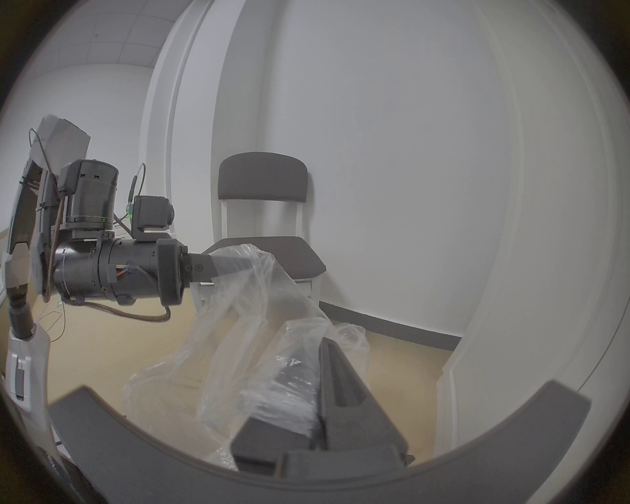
Does the spot at (434, 242) sit beyond the 30cm mark from the camera? (Y/N)
Answer: Y
Between the spot at (189, 163) and the spot at (198, 292), how far is it (centimetres)? Reply in plain English.
Answer: 77.0cm
Any idea how far the spot at (293, 148) is from the spot at (434, 242) (centimetres)? Reply in plain English.
Answer: Looks like 74.8cm.
